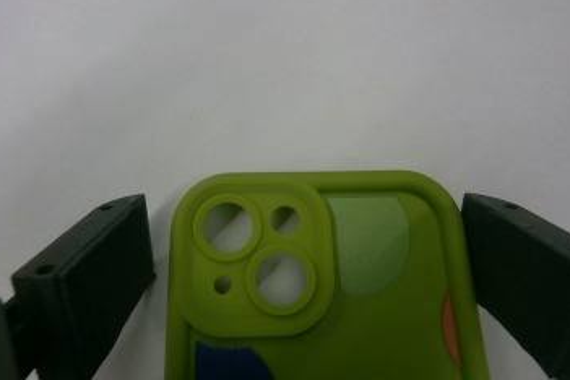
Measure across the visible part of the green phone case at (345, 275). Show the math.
Actual size ≈ 7.1 cm
Opposite edges: (169, 275), (470, 275)
Apparent size = 470 - 169 = 301 px
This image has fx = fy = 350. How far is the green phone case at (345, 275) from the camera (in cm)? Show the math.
Distance from the camera = focal length · actual size / apparent size = 350 · 7.1 / 301 = 8.3 cm
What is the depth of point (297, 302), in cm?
8.6
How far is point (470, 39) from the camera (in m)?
0.125
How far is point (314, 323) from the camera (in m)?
0.085
